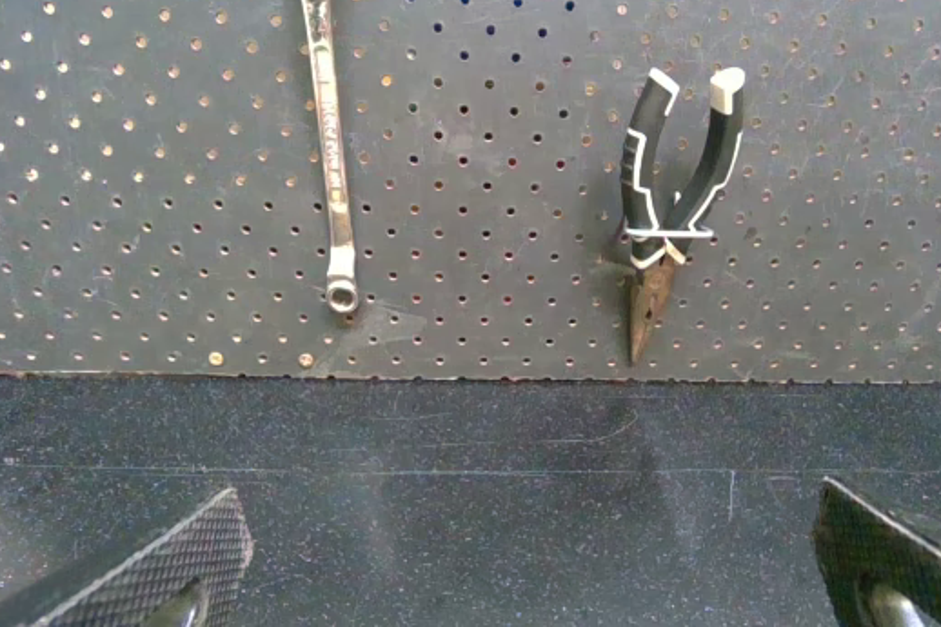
### To get the chrome wrench located at (320, 29) straight ahead of the gripper, up or down in its camera view?
Looks like up.

### fingertips to the chrome wrench located at (320, 29), forward component along the tool axis only? No need to be exact.
About 23 cm along the axis.

### How far apart sideways are the gripper tips and the chrome wrench located at (320, 29), and in what direction? No need to be exact.
Roughly 11 cm left.

### i need the depth for the pliers located at (663, 242)
No need to be exact.
I'd estimate 30 cm.

